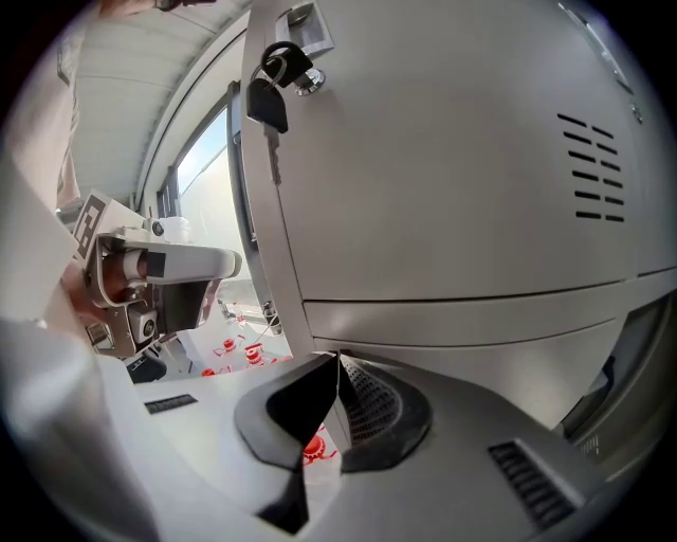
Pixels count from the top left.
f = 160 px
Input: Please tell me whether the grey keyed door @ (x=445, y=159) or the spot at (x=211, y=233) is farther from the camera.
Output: spot at (x=211, y=233)
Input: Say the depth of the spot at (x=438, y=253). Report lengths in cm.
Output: 6.8
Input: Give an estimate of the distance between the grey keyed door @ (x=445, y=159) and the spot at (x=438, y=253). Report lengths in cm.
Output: 5.6
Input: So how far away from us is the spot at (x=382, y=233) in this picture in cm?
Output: 7.7
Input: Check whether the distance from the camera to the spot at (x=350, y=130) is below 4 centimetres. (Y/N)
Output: N.
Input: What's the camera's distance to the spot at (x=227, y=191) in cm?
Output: 106.9
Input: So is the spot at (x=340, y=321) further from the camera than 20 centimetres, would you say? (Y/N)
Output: N.
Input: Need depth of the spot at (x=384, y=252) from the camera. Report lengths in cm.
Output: 7.9
